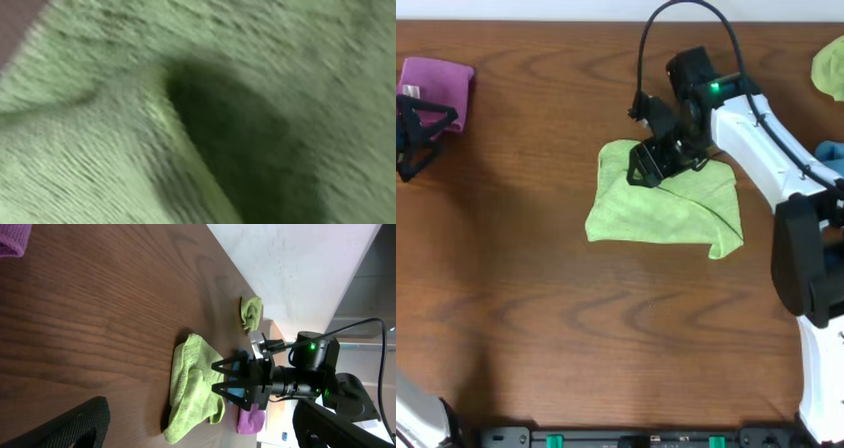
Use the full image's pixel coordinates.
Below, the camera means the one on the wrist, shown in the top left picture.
From the camera, how far is the cloth at 340,46? Roughly is fine. around 112 mm
Measure the straight-line distance from the cloth at 340,46 to the spot at pixel 95,17. Roughly is fine. around 63 mm
Distance from the spot at pixel 40,168 to the spot at pixel 215,209? Roughly is fine. around 50 mm
What depth does the camera see the spot at pixel 136,5 at? Roughly is fine. around 125 mm
how far is the spot at pixel 125,168 from the spot at pixel 138,16 in real life
Roughly is fine. around 38 mm
